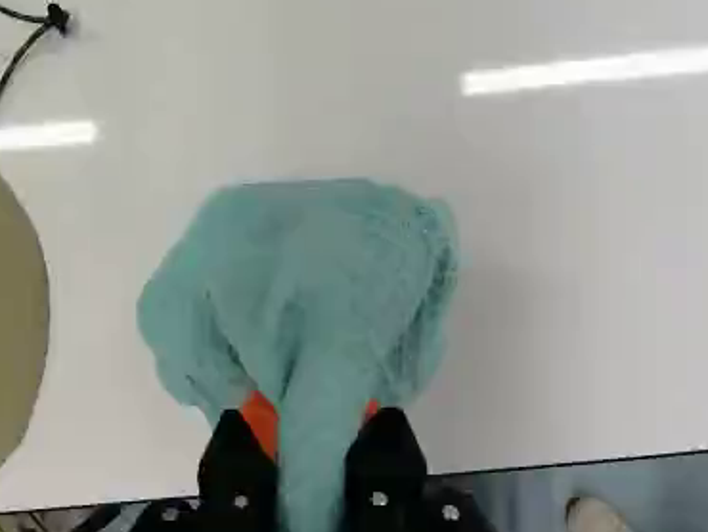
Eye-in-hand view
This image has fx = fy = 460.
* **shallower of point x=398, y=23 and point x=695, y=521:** point x=398, y=23
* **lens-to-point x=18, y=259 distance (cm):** 27.7
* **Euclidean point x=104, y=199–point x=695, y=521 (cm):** 134.4
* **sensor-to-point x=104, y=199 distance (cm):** 29.4
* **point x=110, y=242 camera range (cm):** 29.1
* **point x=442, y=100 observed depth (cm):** 31.0
